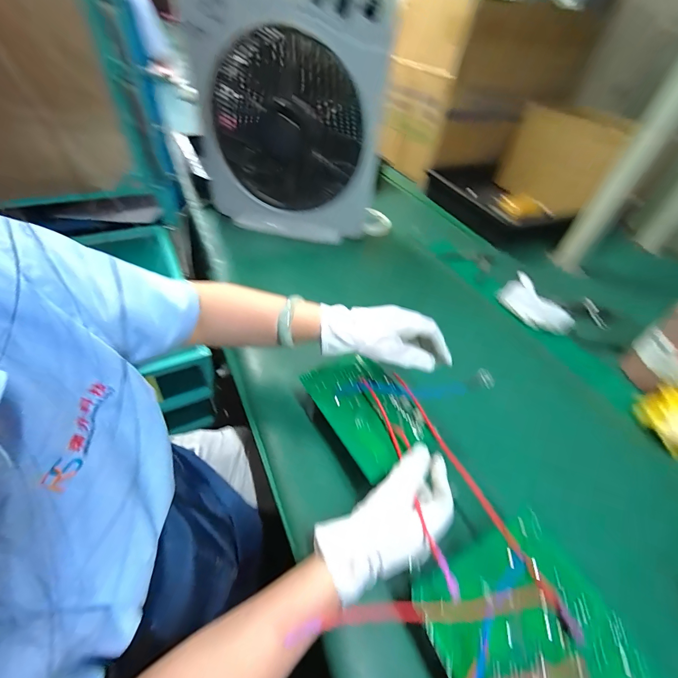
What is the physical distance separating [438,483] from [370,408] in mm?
112

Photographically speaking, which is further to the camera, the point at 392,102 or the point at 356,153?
the point at 392,102

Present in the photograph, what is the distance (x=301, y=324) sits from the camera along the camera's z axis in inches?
15.77

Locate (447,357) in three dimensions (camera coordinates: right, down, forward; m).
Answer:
(0.135, 0.023, 0.407)

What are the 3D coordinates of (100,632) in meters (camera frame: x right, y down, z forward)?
(-0.173, 0.212, 0.237)

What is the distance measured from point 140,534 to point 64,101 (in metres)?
0.757

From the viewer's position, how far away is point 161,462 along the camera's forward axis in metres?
0.314

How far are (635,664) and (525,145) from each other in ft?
3.574

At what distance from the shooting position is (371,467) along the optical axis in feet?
1.179

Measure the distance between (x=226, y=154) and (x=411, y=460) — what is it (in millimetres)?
722

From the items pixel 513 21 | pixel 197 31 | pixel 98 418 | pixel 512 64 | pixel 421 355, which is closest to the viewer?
pixel 98 418

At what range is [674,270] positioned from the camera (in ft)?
2.622

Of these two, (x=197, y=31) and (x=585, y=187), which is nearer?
(x=197, y=31)

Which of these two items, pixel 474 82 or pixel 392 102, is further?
pixel 392 102

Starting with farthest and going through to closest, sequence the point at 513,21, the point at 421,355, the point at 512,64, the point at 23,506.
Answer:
the point at 512,64, the point at 513,21, the point at 421,355, the point at 23,506

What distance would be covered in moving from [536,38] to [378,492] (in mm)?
1131

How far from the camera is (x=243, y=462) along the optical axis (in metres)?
0.488

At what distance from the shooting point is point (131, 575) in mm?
267

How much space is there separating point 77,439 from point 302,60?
647 mm

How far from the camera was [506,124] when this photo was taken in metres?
0.912

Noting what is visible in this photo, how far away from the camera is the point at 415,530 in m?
0.312

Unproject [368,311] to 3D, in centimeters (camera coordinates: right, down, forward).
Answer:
(3.6, -3.3, 39.9)

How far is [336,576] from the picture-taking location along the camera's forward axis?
0.938 feet
